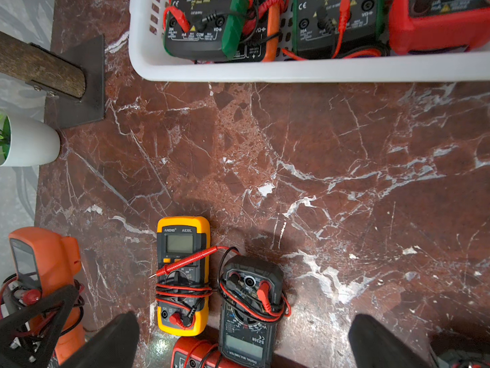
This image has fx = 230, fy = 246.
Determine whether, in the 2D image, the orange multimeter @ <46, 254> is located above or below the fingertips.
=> Above.
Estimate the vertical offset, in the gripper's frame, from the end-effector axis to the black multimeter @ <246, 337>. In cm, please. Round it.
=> Down: 17 centimetres.
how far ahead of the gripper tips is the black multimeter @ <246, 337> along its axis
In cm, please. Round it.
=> About 10 centimetres.
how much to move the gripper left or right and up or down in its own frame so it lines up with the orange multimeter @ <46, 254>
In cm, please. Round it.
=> Left: 21 centimetres; down: 7 centimetres.
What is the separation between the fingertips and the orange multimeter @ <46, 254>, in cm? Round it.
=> About 25 centimetres.
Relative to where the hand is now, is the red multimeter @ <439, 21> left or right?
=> Right.
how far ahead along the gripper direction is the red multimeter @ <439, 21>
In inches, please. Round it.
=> About 5 inches.
